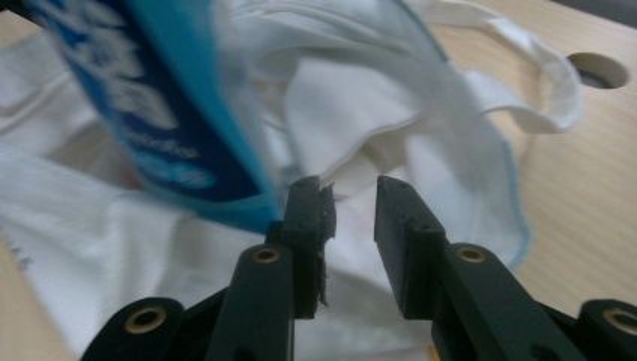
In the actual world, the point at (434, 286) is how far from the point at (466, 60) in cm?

About 27.9 centimeters

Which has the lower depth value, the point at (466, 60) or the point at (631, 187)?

The point at (631, 187)

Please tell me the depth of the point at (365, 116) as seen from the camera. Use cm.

About 24.4 centimeters

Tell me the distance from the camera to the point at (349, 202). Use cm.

About 22.1 centimeters

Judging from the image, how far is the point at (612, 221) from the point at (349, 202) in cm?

About 16.6 centimeters

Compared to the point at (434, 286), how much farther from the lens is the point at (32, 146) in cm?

About 19.1 centimeters

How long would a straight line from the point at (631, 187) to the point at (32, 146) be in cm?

About 44.7 centimeters

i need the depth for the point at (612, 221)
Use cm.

About 20.5 centimeters

